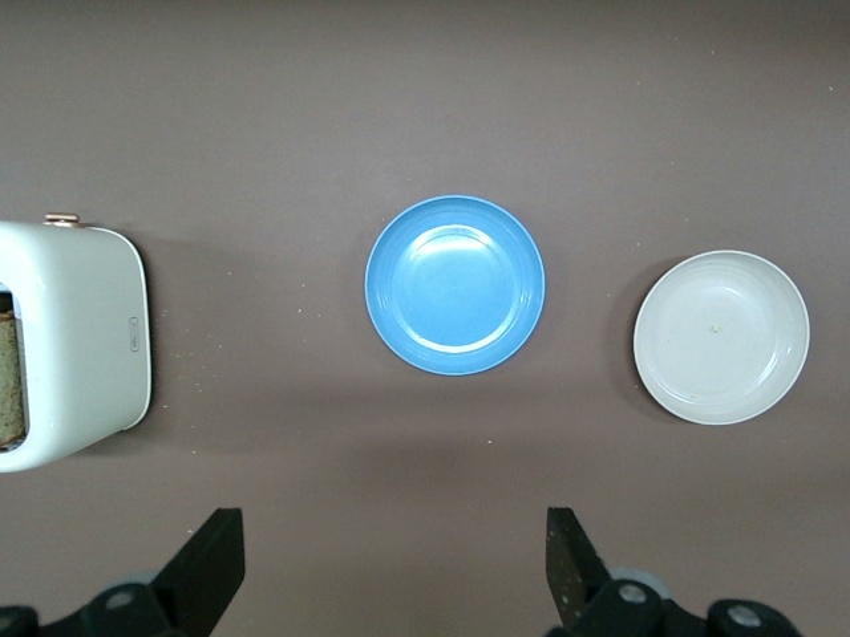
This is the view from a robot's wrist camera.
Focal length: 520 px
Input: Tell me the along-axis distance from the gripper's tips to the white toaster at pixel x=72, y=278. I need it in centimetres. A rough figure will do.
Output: ~31cm
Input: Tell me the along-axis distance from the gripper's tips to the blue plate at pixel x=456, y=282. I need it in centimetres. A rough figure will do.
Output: ~43cm
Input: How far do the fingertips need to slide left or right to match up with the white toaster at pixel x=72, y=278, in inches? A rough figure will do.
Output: 12in left
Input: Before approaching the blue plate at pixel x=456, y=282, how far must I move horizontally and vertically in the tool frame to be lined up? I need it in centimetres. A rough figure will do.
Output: 4cm right; 7cm up
